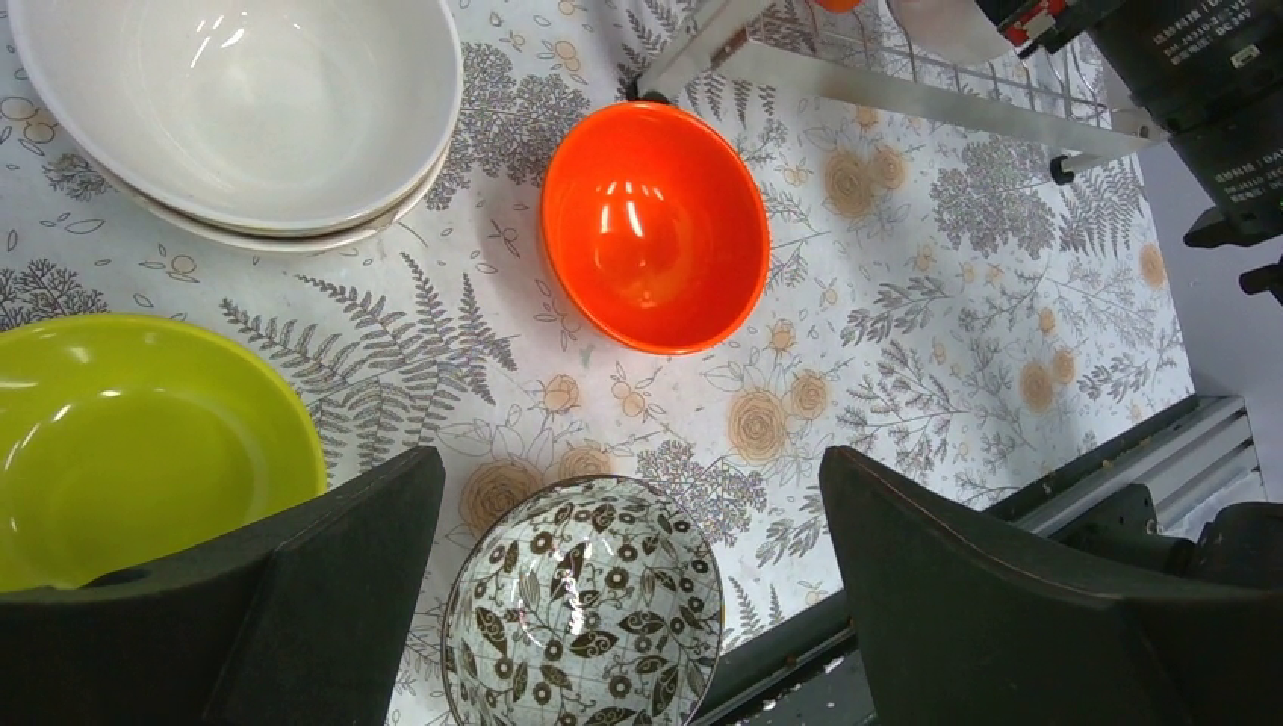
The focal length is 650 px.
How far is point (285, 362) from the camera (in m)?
0.261
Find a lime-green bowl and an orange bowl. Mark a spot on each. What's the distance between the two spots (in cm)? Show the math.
Lime-green bowl: pixel (162, 445), depth ≈ 23.0 cm
Orange bowl: pixel (652, 215), depth ≈ 31.6 cm
Offset in the image plane ≈ 20.3 cm
Depth offset = 31.6 − 23.0 = 8.6 cm
Total distance = √(offset in the image plane² + depth offset²) = √(20.3² + 8.6²) = 22.0 cm
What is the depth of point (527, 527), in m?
0.278
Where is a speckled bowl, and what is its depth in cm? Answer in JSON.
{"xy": [581, 631], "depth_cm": 29.5}
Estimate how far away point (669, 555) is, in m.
0.289
